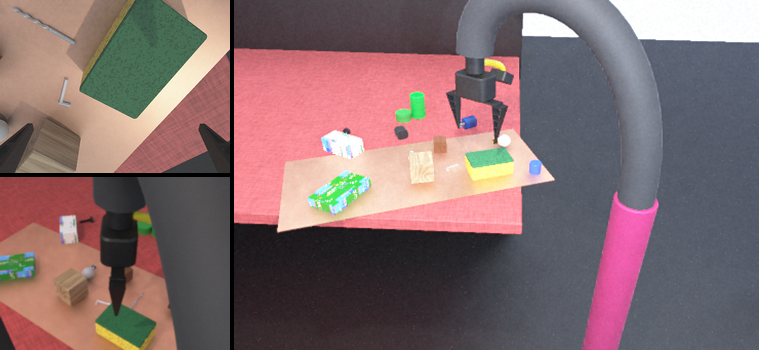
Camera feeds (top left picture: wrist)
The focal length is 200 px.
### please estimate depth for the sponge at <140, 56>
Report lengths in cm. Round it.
16 cm

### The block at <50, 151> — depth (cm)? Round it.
21 cm

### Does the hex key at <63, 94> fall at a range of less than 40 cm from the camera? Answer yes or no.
yes

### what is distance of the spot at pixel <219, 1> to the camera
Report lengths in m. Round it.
0.18 m

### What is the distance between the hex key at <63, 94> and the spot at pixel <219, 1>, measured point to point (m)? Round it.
0.18 m

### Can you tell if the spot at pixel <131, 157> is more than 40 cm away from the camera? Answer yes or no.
no

